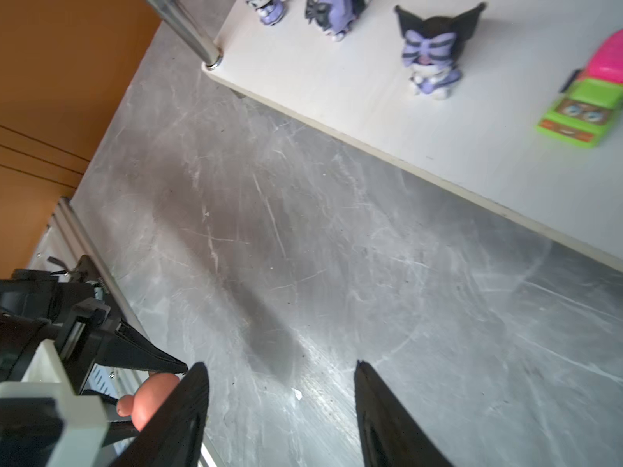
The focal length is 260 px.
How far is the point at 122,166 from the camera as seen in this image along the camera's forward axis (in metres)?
0.484

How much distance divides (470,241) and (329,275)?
13.2 centimetres

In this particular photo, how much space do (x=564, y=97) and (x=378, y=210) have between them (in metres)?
0.147

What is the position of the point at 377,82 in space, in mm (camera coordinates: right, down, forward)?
(56, -126, 237)

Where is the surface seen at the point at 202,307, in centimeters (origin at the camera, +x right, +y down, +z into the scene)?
(-15.0, 9.5, 34.6)

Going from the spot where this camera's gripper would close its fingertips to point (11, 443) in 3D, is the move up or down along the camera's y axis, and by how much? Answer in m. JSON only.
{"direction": "down", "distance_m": 0.035}

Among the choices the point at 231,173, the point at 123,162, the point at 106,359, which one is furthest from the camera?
the point at 123,162

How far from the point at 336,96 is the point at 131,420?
0.324 metres

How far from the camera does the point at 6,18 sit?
1.241 feet

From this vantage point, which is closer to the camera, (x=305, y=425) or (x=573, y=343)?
(x=573, y=343)

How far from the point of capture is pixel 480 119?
20.2 centimetres

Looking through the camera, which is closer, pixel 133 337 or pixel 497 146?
pixel 497 146

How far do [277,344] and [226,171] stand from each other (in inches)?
9.20

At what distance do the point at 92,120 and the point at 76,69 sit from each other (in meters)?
0.099

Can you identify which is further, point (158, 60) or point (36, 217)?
point (36, 217)

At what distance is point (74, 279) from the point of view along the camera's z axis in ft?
1.511

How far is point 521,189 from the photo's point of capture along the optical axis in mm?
186

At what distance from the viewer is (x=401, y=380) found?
0.819 feet

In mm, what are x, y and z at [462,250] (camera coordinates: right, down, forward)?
(131, 13, 251)

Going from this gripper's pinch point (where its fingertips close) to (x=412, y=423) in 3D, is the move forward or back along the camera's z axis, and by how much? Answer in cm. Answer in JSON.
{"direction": "back", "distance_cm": 2.4}

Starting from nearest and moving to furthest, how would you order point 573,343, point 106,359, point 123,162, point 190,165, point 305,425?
1. point 106,359
2. point 573,343
3. point 305,425
4. point 190,165
5. point 123,162

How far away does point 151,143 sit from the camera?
1.509ft

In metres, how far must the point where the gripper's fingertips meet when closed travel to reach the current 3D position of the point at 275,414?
0.234

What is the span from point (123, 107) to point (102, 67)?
84mm

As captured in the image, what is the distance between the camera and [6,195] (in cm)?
48.9

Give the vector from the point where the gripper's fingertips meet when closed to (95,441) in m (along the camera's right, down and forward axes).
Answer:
(-0.093, 0.048, 0.024)

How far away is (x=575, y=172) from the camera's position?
0.584 feet
